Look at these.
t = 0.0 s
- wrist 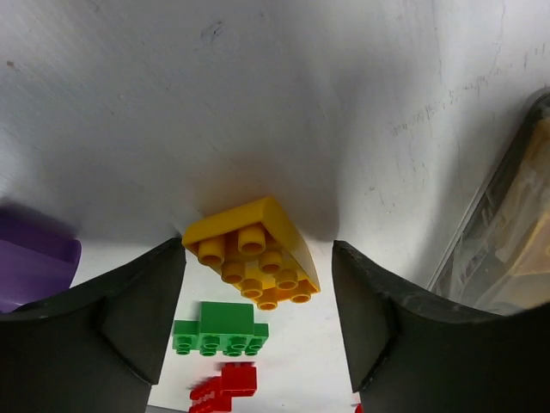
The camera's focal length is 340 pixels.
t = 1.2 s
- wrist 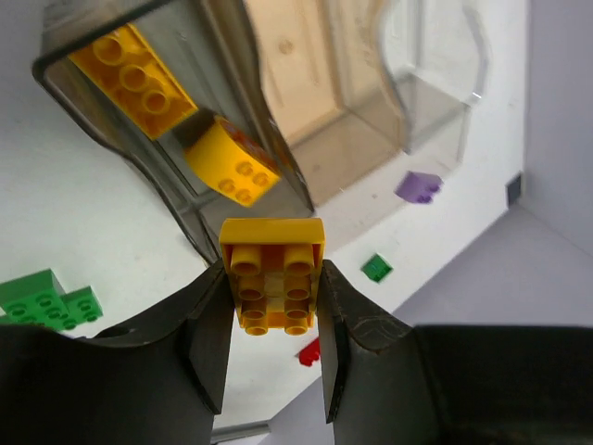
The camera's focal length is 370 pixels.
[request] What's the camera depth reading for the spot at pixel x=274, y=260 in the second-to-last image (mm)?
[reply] 123
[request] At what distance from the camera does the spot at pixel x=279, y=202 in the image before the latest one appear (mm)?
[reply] 133
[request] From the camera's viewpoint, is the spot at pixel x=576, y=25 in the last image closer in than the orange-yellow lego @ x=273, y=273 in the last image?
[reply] Nope.
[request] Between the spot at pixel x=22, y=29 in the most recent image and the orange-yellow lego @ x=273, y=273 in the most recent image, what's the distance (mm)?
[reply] 162
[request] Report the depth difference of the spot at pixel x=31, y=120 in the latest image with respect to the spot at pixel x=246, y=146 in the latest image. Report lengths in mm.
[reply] -45
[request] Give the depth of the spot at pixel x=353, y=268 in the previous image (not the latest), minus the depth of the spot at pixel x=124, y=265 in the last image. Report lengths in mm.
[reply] -182
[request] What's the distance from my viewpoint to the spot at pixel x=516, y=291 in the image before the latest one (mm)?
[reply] 112
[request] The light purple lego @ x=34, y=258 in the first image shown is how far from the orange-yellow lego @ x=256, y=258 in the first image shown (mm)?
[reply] 78
